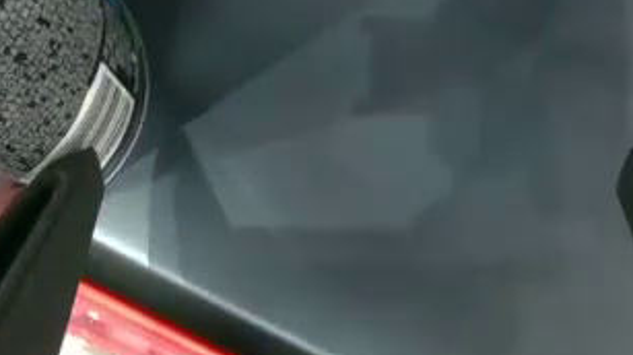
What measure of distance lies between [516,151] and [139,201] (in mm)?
91

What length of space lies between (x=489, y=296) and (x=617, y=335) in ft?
0.111

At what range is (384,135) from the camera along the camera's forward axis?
0.159 m

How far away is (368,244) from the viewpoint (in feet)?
0.512

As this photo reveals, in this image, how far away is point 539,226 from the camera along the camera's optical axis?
0.162 meters

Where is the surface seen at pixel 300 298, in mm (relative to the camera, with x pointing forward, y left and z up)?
(153, 4, -28)

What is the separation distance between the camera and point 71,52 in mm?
114

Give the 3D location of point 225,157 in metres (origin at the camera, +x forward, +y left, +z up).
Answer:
(0.154, 0.021, 0.004)

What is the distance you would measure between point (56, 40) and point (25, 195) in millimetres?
26

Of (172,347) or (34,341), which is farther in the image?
(172,347)

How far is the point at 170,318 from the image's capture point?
5.97 inches

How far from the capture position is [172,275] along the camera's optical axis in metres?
0.151

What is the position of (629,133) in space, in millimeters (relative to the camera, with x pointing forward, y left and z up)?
(167, -78, 11)

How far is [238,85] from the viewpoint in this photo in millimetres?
156

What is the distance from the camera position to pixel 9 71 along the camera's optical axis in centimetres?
10.0

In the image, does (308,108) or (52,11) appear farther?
(308,108)

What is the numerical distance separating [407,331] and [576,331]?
4.2cm

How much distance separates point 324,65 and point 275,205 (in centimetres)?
3.5

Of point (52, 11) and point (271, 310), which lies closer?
point (52, 11)

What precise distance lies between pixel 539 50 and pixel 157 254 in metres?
0.105

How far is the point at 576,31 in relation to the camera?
16.8cm
